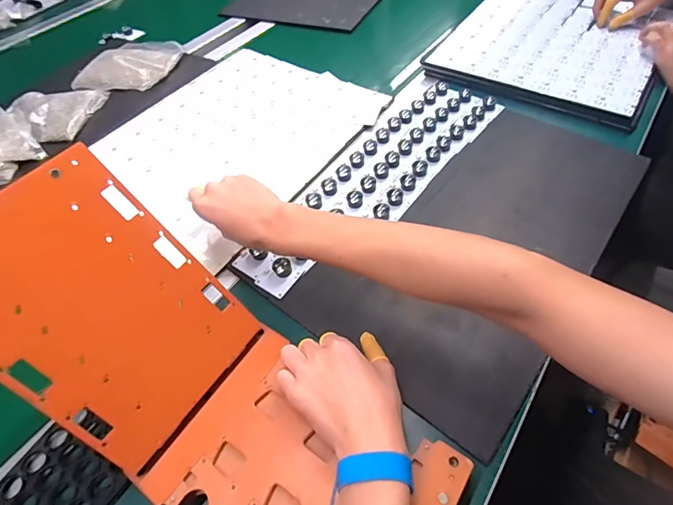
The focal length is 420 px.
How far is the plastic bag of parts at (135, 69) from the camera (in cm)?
85.4
